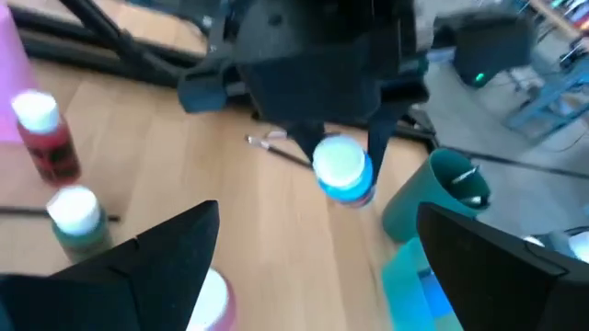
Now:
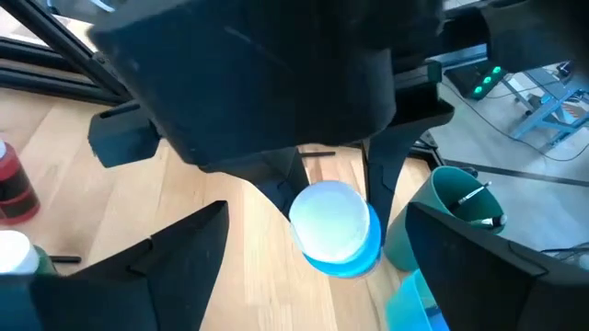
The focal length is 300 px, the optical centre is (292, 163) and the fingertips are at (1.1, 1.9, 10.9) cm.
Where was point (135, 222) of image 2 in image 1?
[164, 187]
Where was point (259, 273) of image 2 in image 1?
[272, 235]
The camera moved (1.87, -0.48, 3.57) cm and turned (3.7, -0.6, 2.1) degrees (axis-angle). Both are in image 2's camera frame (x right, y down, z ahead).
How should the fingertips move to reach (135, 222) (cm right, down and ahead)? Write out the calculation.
Match in image 1: (164, 187)
Lens distortion: small
Corrected for the turn = (164, 187) rotated by (-3.7, 0.6, -2.1) degrees = (168, 211)
Shift in x = 168 - 135 = 33 px
Pixels from centre = 168 - 292 = -124 px
Depth = (focal length * move right - pixels from centre * move ahead) / shift = (300 * 1.87 - (-124) * 3.57) / 33 = (561 - (-442.68)) / 33 = 1003.68 / 33 = 30.4 cm
Right of the camera ~ -16.1 cm
Down from the camera ~ 6.1 cm
Offset = (right, down, depth) - fingertips = (-16.1, 6.1, 30.4) - (1.1, 1.9, 10.9) = (-17.2, 4.2, 19.5) cm
Would the fingertips close on that exact spot? no
